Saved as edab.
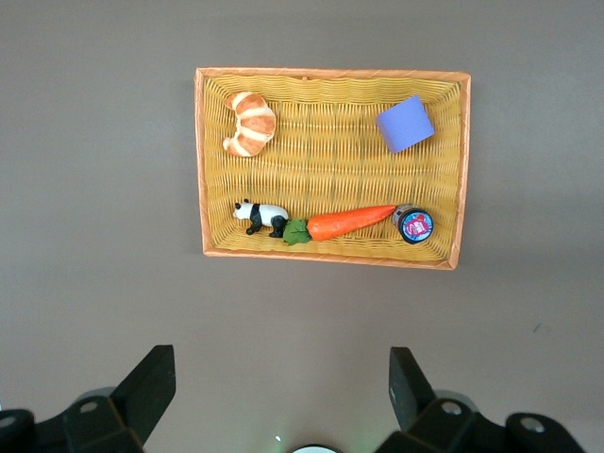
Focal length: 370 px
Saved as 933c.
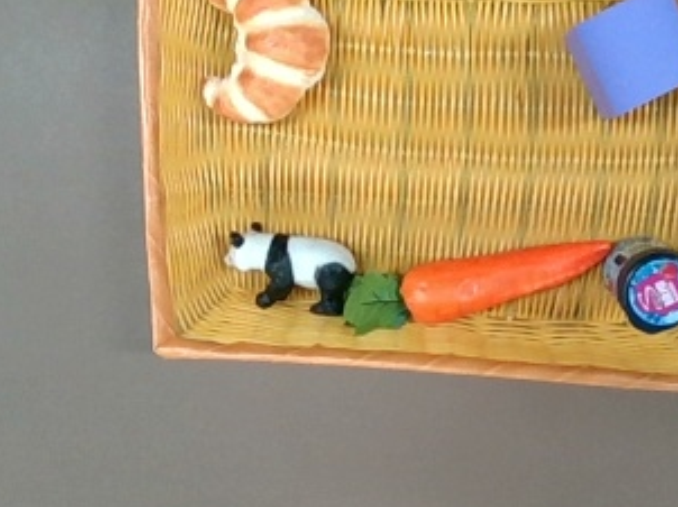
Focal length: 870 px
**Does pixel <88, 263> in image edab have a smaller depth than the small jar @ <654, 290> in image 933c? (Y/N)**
N.

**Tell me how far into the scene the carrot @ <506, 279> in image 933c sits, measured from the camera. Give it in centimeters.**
58.4

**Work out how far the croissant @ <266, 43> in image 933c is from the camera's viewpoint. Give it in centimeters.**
56.6

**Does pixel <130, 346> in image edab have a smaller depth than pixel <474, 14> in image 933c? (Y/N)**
N.

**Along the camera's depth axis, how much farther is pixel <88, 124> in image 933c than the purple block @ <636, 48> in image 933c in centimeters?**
12.4

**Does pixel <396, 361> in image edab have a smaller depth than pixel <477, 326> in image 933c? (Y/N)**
Y.

